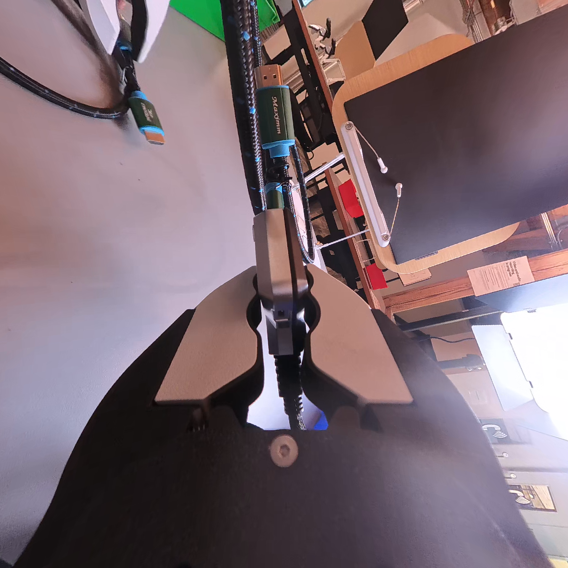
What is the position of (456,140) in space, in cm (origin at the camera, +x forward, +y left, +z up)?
(38.7, -27.9, 23.3)

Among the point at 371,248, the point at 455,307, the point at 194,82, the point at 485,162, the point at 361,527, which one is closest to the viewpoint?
the point at 361,527

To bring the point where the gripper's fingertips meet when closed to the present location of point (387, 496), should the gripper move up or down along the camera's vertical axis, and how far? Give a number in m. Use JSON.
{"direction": "down", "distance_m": 0.047}

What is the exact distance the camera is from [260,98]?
10.2 centimetres

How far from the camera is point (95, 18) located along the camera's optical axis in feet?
0.563

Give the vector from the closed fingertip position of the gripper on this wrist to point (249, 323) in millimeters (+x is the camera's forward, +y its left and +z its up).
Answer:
(-54, 13, -23)

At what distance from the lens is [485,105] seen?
1.240 feet

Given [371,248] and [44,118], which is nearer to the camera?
[44,118]

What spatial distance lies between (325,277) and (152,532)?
0.317 ft

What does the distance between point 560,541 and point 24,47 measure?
6.967 metres

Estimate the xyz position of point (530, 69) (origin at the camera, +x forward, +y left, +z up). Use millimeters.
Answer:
(368, -380, 331)

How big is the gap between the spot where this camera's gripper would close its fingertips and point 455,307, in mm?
3591

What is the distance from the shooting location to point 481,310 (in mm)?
1215

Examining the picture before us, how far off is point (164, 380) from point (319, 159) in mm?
4731

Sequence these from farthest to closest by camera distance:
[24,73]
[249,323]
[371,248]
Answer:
[371,248], [24,73], [249,323]

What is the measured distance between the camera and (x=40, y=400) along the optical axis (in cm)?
10.9

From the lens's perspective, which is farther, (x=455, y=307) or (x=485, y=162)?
(x=455, y=307)

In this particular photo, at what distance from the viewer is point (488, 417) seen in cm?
391.5

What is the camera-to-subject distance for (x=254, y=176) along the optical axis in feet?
0.306

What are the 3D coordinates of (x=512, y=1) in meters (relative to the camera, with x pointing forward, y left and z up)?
(2.301, -2.204, 2.730)

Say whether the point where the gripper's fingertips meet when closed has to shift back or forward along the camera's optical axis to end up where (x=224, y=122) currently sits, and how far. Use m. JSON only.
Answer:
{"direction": "forward", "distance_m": 0.215}

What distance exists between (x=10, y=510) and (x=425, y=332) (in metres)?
3.547

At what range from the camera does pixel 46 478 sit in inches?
4.07

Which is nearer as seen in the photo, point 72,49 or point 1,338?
point 1,338

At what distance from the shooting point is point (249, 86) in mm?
74

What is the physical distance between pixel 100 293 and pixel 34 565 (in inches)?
5.20

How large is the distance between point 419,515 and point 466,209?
48.4 centimetres
